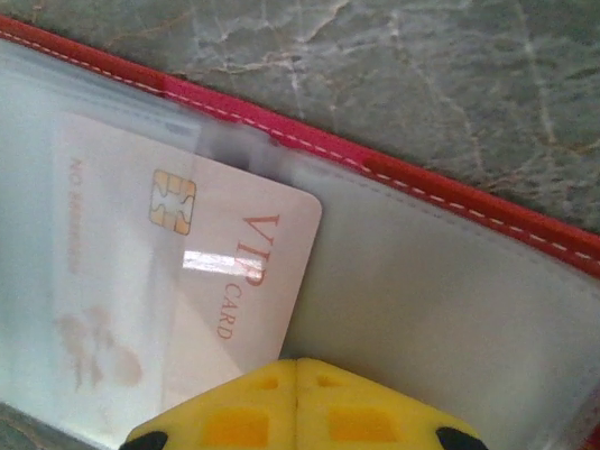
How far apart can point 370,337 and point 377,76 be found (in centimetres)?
4.7

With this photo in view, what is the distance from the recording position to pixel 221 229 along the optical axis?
0.09m

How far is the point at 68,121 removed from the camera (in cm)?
9.2

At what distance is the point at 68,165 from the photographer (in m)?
0.10

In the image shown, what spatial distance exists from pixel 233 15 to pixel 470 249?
0.06 meters

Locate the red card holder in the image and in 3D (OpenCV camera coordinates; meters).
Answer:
(439, 201), at (0.023, -0.004, 0.071)

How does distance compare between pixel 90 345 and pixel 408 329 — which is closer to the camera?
pixel 408 329

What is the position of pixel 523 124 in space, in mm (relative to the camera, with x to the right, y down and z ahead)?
(32, -15, 63)

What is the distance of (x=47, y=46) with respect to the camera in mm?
97

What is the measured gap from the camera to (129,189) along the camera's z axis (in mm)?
92

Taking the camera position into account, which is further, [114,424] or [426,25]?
[114,424]

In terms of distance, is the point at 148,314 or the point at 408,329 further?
the point at 148,314

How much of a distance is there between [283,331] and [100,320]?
0.05 metres

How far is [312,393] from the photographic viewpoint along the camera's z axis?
0.247 feet

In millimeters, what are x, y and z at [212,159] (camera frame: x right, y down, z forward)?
(-17, -13, 84)

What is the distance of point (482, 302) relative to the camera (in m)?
0.07

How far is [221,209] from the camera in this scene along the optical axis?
0.09m

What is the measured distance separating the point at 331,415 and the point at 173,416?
2.5 cm
